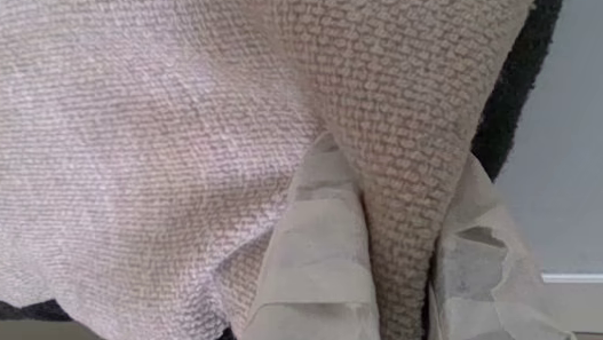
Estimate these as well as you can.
(1) Say the depth of the spot at column 25, row 78.
A) 11.9 inches
B) 6.4 inches
Solution: B)
(2) Check: the spot at column 55, row 198 nearer than 3 inches to camera?
A) Yes
B) No
Solution: B)
(3) Give the depth of the spot at column 266, row 120 relative to the camera.
A) 2.9 inches
B) 5.4 inches
Solution: B)
(4) I wonder if the spot at column 7, row 133 is further away from the camera than the spot at column 264, row 211.
A) Yes
B) No
Solution: A)
